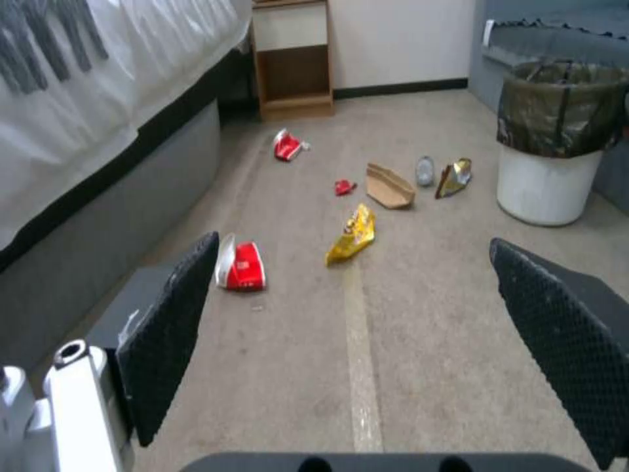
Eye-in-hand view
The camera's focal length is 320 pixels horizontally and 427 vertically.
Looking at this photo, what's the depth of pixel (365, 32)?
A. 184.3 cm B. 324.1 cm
A
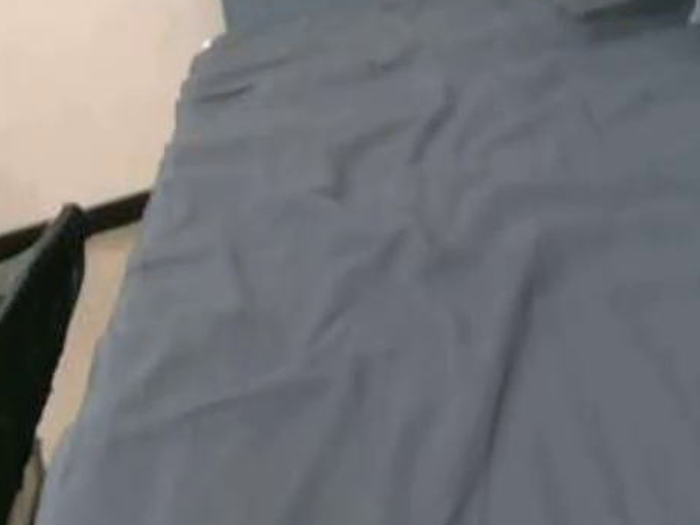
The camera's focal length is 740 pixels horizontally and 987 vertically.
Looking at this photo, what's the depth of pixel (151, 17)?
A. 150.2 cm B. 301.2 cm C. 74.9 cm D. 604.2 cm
A
